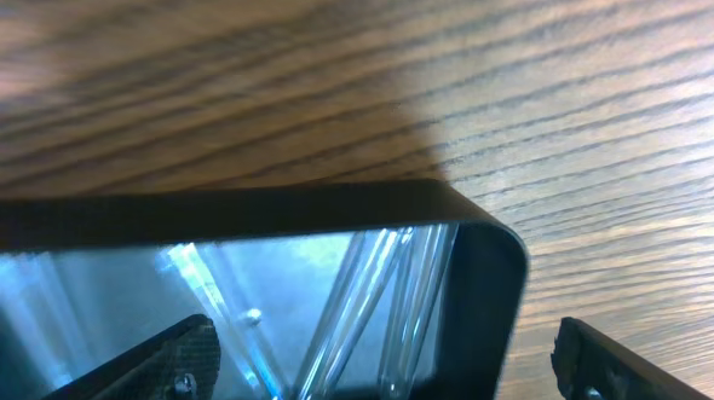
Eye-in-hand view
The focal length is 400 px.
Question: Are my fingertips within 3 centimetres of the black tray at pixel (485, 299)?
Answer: No

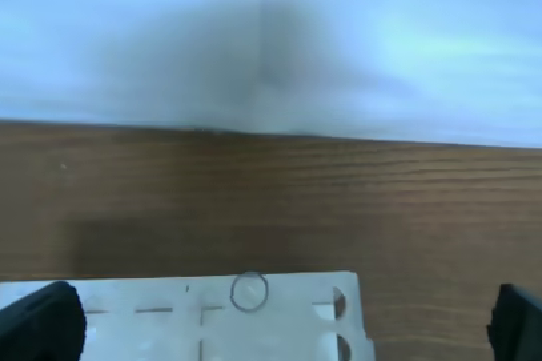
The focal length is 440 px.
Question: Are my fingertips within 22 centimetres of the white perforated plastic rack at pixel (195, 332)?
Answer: Yes

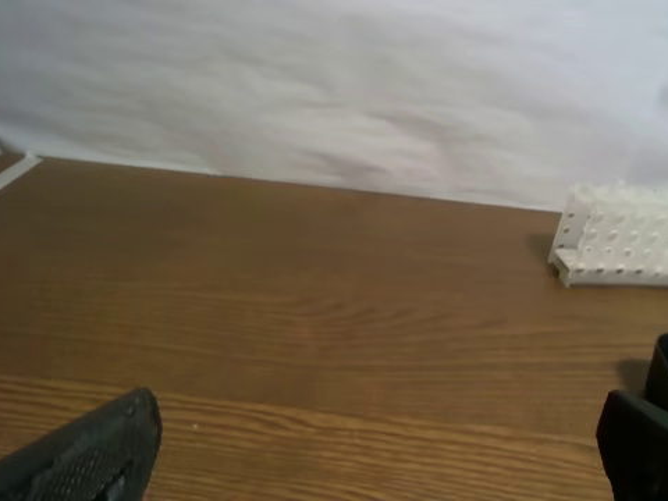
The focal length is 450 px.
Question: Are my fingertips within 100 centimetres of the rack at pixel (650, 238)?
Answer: Yes

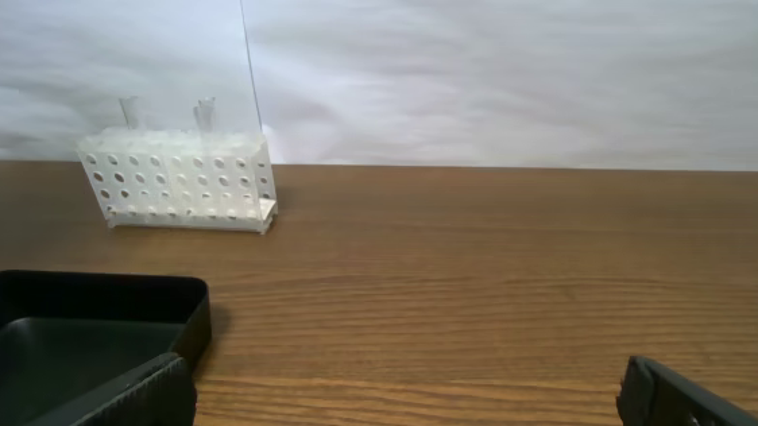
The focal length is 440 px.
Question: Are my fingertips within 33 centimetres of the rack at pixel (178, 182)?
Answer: No

